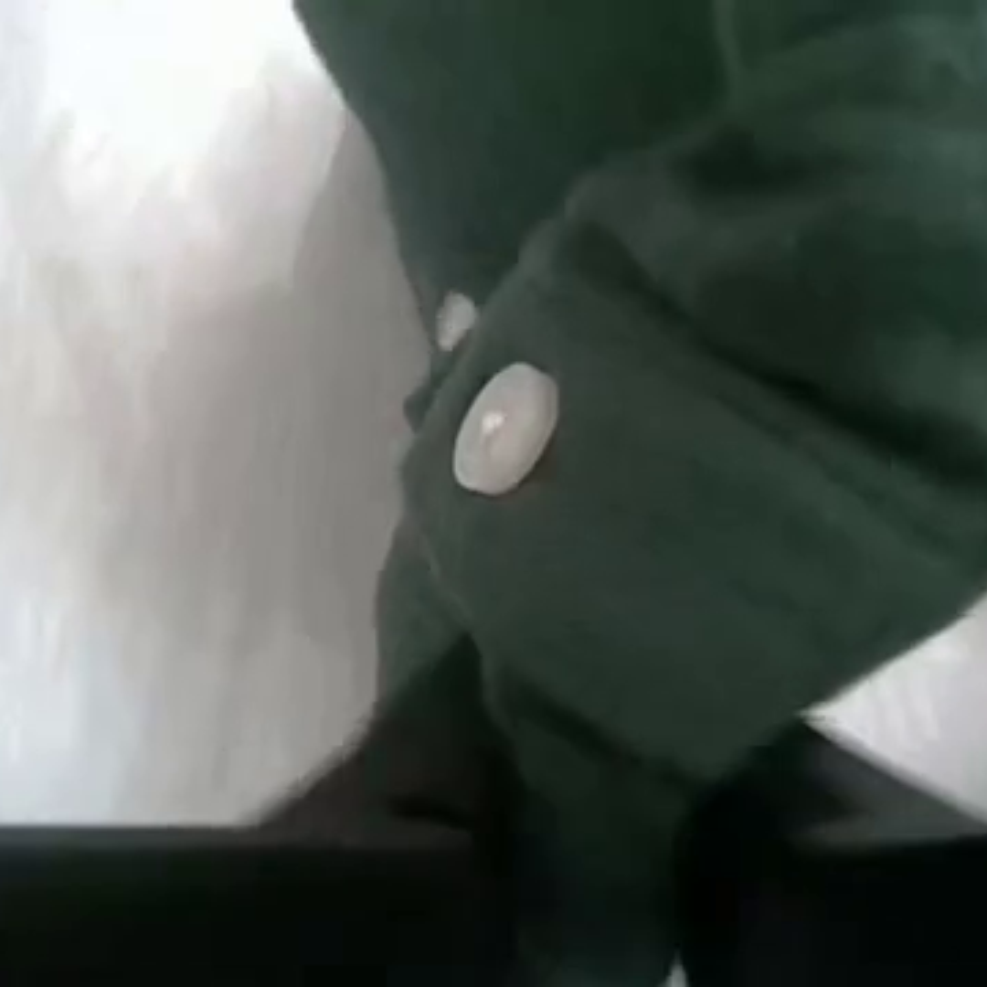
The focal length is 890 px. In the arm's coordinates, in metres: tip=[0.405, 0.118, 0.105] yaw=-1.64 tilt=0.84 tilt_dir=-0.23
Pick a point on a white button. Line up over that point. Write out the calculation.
White button: pixel (505, 434)
Spot straight below the gripper: (561, 649)
Offset right in the image ≈ -0.014 m
Offset up in the image ≈ 0.009 m
Image right, in the arm's axes = (cos(yaw), sin(yaw)) = (cos(-1.64), sin(-1.64)) = (-0.069, -0.998)
Image up, in the arm's axes = (-sin(yaw), cos(yaw)) = (0.998, -0.069)
Move = offset right · image right + offset up · image up = -0.014 · (-0.069, -0.998) + 0.009 · (0.998, -0.069) = (0.010, 0.013) m
Goal = tip + move = (0.405, 0.118) + (0.010, 0.013) = (0.415, 0.131) m
Length of the move = √(0.010² + 0.013²) = 0.016 m
Lined up already (within 0.02 m)? 0.016 < 0.02, so yes
